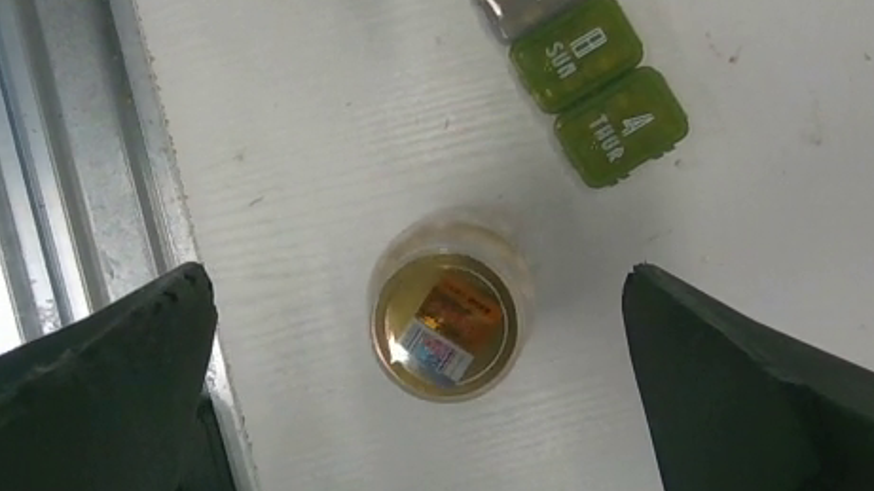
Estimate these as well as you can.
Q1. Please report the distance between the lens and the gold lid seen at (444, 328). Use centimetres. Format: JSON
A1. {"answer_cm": 18.2}

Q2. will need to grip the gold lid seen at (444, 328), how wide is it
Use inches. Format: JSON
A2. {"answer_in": 1.4}

